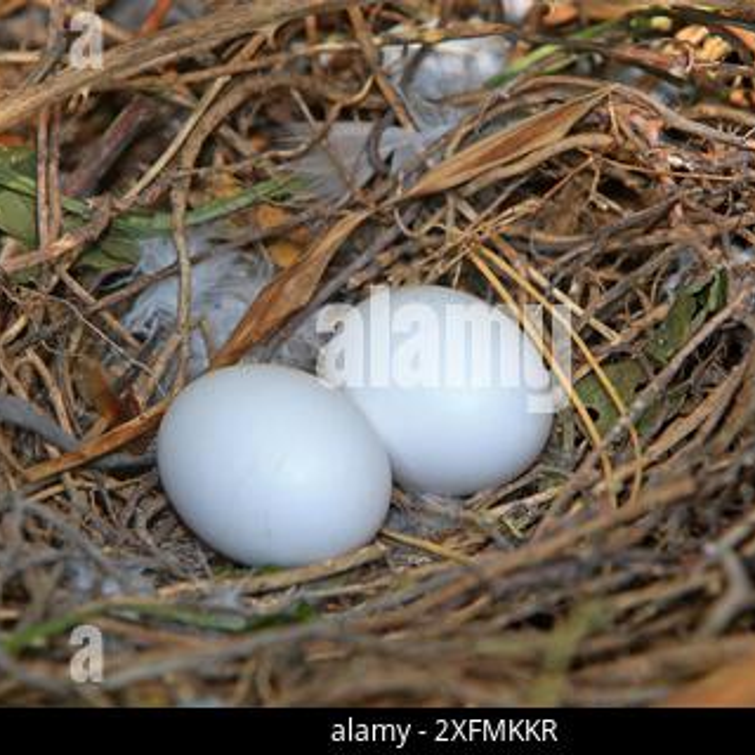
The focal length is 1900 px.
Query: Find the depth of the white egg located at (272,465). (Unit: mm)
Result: The depth of the white egg located at (272,465) is 297 mm.
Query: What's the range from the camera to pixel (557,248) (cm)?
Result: Pixel (557,248) lies at roughly 34.1 cm from the camera.
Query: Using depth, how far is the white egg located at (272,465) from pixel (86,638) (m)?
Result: Measured in 3D, the distance from the white egg located at (272,465) to pixel (86,638) is 0.041 m.
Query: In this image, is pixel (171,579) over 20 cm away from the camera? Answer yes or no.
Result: Yes
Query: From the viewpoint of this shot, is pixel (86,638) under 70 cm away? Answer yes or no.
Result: Yes
